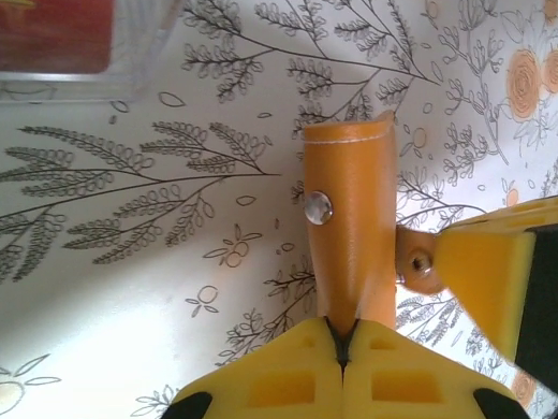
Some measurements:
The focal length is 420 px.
The red credit card at pixel (49, 8): does the gripper go up or down in its camera picture to point straight at it?
Options: up | down
Answer: up
how far do I still have to push forward to be even with the red credit card at pixel (49, 8)
Options: 0.014 m | 0.030 m
Answer: 0.014 m
